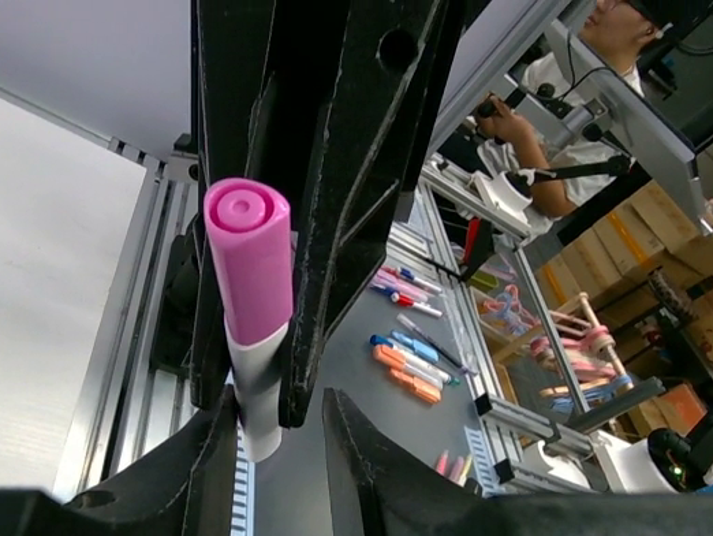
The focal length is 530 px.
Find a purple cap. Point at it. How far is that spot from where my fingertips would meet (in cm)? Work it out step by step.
Where the fingertips would meet: at (286, 402), depth ≈ 14.9 cm
Purple cap: at (246, 212), depth ≈ 7.3 cm
Ahead = object depth - fingertip depth = 7.3 - 14.9 = -7.6 cm
Right of the fingertips ≈ -0.4 cm
Down from the fingertips ≈ -3.6 cm
Distance = √(ahead² + right² + down²) = √((-7.6)² + (-0.4)² + (-3.6)²) = 8.4 cm
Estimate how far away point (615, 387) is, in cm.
204.1
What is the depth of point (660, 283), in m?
3.130
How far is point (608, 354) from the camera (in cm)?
213.4
